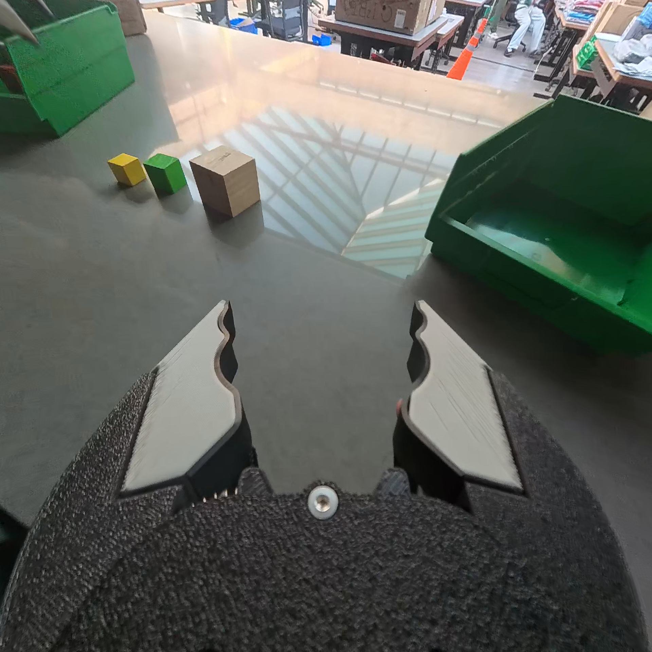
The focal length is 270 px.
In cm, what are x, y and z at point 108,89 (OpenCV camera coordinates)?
(-38.0, -41.3, 47.7)

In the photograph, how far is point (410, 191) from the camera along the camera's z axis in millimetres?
388

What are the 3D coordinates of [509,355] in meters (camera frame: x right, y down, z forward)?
(0.163, 0.026, 0.244)

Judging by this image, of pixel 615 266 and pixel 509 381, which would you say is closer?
pixel 509 381

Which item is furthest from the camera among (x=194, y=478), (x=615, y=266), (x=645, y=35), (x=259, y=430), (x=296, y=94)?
(x=645, y=35)

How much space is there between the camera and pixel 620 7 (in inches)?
93.07

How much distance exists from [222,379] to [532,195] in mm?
506

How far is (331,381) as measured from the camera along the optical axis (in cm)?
21.9

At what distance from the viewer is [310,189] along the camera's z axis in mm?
373

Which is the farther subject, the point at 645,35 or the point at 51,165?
the point at 645,35

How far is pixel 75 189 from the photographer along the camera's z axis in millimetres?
335

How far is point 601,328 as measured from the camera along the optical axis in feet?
0.75

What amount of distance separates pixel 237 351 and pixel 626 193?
0.52 meters

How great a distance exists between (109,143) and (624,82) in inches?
100.94

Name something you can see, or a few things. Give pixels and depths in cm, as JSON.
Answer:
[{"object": "grey tabletop", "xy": [317, 352], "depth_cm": 23.2}, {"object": "larger pale wooden cube", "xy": [225, 180], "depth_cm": 28.9}, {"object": "green cube", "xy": [165, 173], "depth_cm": 32.3}, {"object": "small yellow cube", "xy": [126, 168], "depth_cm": 33.1}]

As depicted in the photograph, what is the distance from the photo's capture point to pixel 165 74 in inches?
22.83

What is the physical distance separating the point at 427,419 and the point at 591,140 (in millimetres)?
499

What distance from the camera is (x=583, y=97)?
277.6 centimetres
